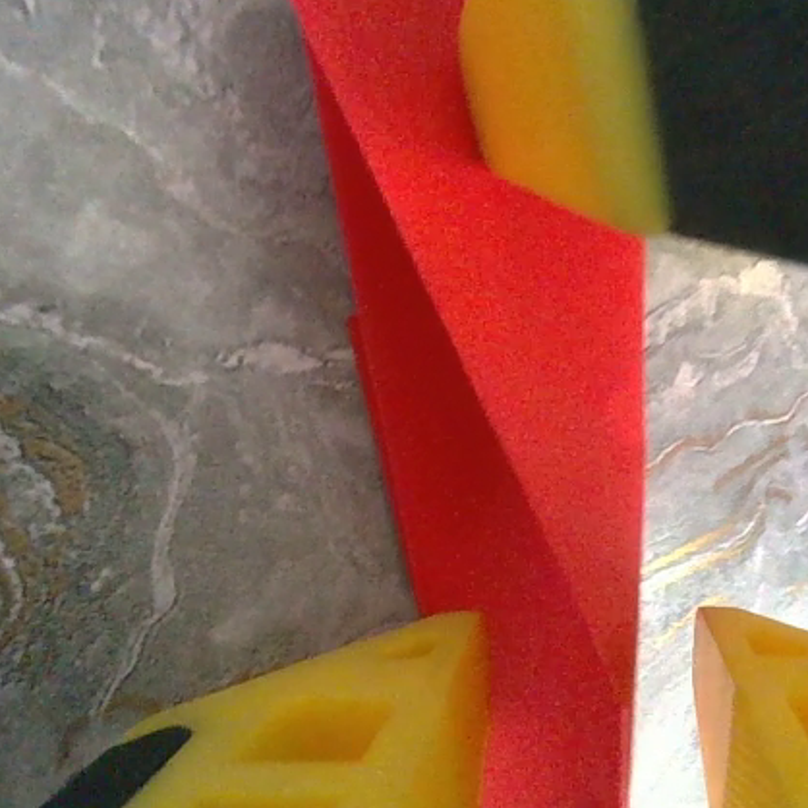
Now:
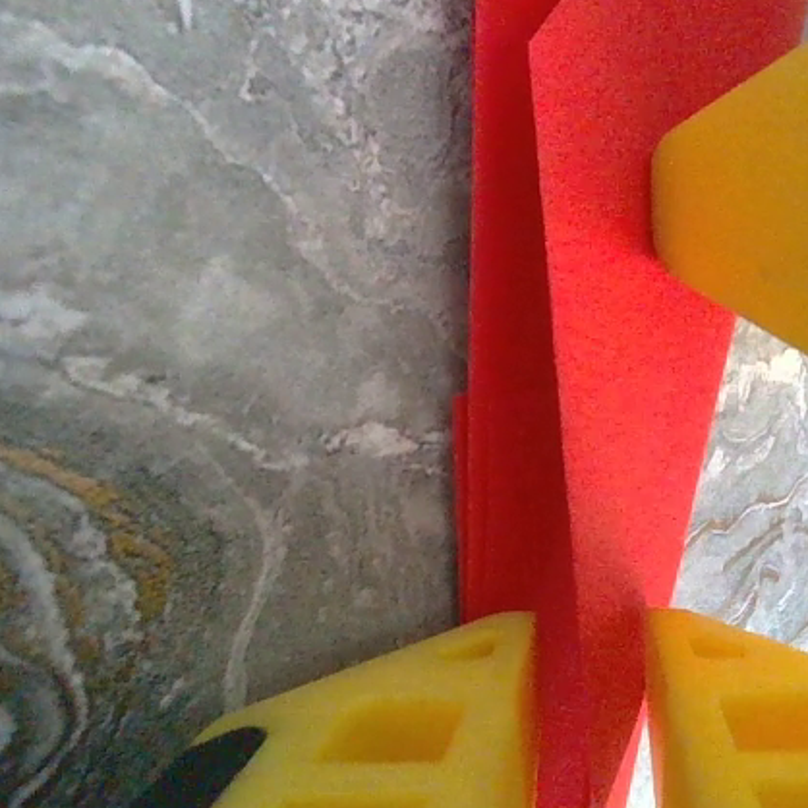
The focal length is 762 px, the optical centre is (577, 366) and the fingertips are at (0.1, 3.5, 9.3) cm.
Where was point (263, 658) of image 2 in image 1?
[188, 553]
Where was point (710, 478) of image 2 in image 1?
[679, 394]
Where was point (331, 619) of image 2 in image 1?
[253, 520]
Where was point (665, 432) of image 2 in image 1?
[585, 364]
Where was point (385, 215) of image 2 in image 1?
[254, 157]
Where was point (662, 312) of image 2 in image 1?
[536, 235]
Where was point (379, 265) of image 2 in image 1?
[255, 202]
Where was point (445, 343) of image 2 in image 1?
[337, 268]
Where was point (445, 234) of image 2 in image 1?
[322, 170]
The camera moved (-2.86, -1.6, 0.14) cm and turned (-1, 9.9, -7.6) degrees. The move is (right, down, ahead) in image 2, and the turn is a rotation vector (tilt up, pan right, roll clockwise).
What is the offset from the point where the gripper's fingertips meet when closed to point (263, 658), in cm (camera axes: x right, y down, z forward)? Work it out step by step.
Same point in image 1: (188, 553)
Lens distortion: small
Without the rotation = (188, 553) rotated by (1, -9.9, 7.6) degrees = (-18, 492)
Disparity in x = -18 - 263 = -281 px
Pixels from centre = -18 - 577 = -595 px
Depth = (focal length * move right - pixels from centre * move ahead) / disparity = (762 * (-2.86) - (-595) * 0.14) / (-281) = (-2179.32 - (-83.3)) / (-281) = -2096.02 / (-281) = 7.5 cm
Right of the camera = (x - centre x) * depth / focal length = (263 - 577) * 7.5 / 762 = -3.1 cm
Down from the camera = (y - centre y) * depth / focal length = (658 - 366) * 7.5 / 762 = 2.9 cm
Offset = (right, down, depth) - fingertips = (-3.1, 2.9, 7.5) - (0.1, 3.5, 9.3) = (-3.2, -0.6, -1.8) cm
Between the fingers? maybe
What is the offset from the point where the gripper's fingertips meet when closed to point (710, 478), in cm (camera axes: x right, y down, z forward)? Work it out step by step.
Same point in image 1: (679, 394)
Lens distortion: small
Without the rotation = (679, 394) rotated by (1, -9.9, 7.6) degrees = (543, 385)
Disparity in x = 543 - 710 = -167 px
Pixels from centre = 543 - 577 = -34 px
Depth = (focal length * move right - pixels from centre * move ahead) / disparity = (762 * (-2.86) - (-34) * 0.14) / (-167) = (-2179.32 - (-4.76)) / (-167) = -2174.56 / (-167) = 13.0 cm
Right of the camera = (x - centre x) * depth / focal length = (710 - 577) * 13.0 / 762 = 2.3 cm
Down from the camera = (y - centre y) * depth / focal length = (478 - 366) * 13.0 / 762 = 1.9 cm
Offset = (right, down, depth) - fingertips = (2.3, 1.9, 13.0) - (0.1, 3.5, 9.3) = (2.2, -1.6, 3.7) cm
Between the fingers? no
